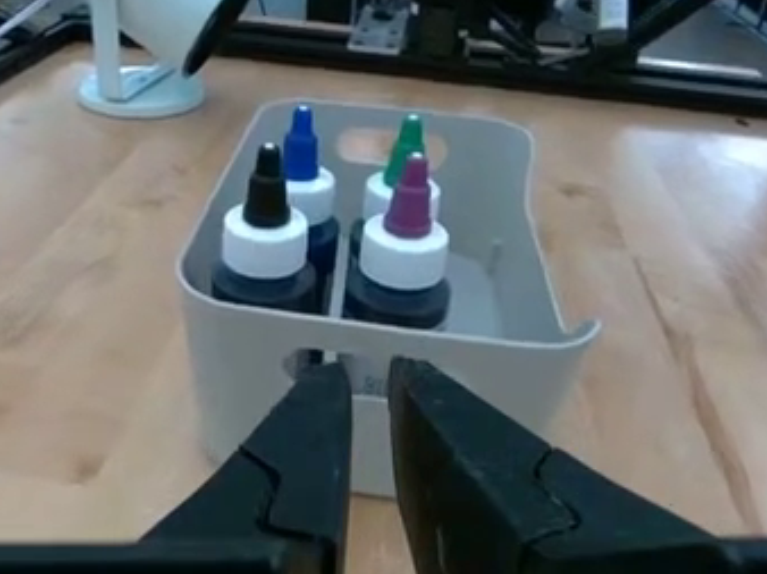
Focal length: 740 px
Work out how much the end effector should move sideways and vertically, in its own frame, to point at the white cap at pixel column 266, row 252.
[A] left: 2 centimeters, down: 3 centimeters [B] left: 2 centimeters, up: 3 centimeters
A
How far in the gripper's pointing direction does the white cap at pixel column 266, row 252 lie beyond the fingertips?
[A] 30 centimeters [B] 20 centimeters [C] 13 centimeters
C
